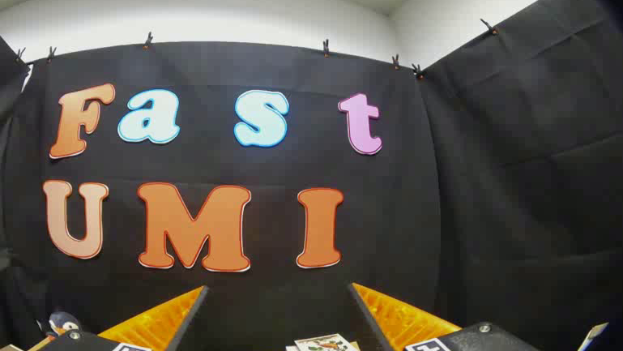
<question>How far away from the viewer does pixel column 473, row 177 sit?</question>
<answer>107.0 cm.</answer>
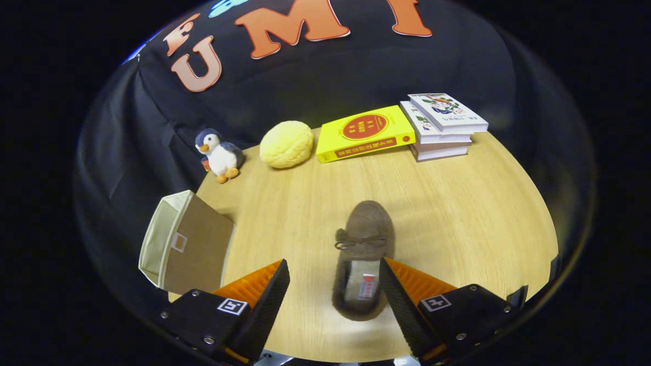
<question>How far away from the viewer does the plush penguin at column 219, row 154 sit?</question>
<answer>54.0 cm.</answer>
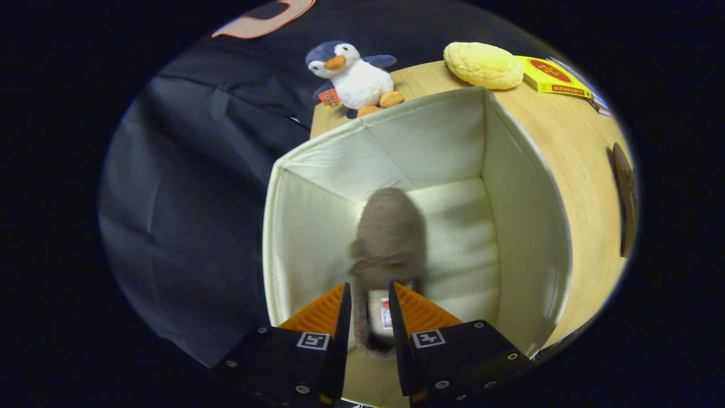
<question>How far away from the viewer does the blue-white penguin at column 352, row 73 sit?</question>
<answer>24.1 cm.</answer>
